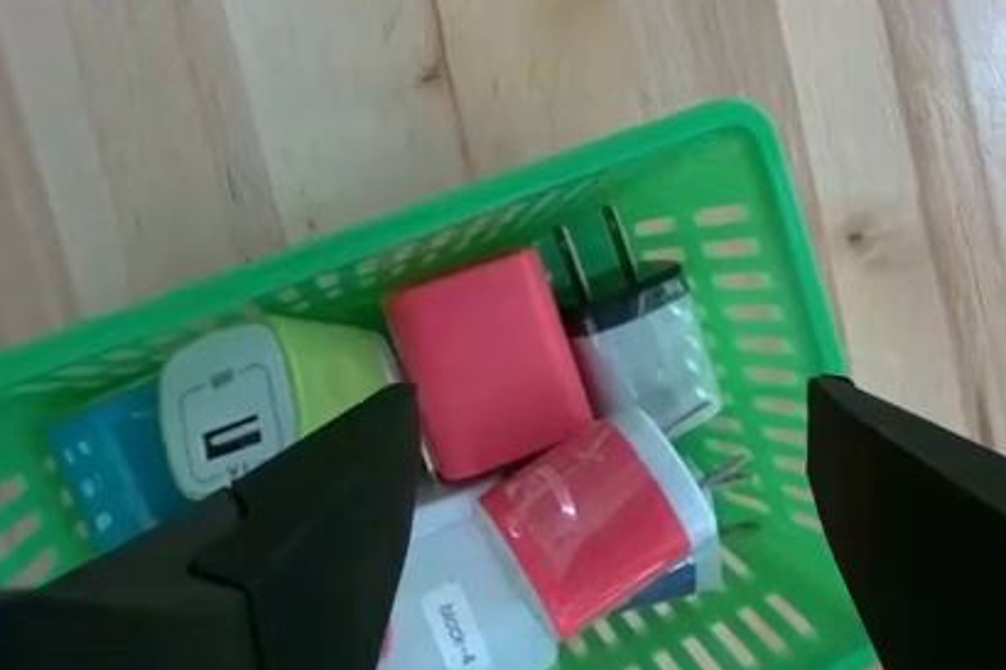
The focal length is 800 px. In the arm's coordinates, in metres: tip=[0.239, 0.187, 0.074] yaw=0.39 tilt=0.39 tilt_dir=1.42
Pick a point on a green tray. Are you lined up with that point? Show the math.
Green tray: pixel (710, 663)
Spot straight below the gripper: (555, 373)
Error right in the picture ≈ 0.039 m
Error up in the picture ≈ -0.070 m
Picture right, in the arm's axes = (cos(yaw), sin(yaw)) = (cos(0.39), sin(0.39)) = (0.925, 0.380)
Picture up, in the arm's axes = (-sin(yaw), cos(yaw)) = (-0.380, 0.925)
Move = error right · picture right + error up · picture up = 0.039 · (0.925, 0.380) + (-0.070) · (-0.380, 0.925) = (0.063, -0.050) m
Goal = tip + move = (0.239, 0.187) + (0.063, -0.050) = (0.302, 0.137) m
Distance to move = √(0.063² + (-0.050)²) = 0.080 m
Lined up (within 0.02 m)? 0.080 ≥ 0.02, so no
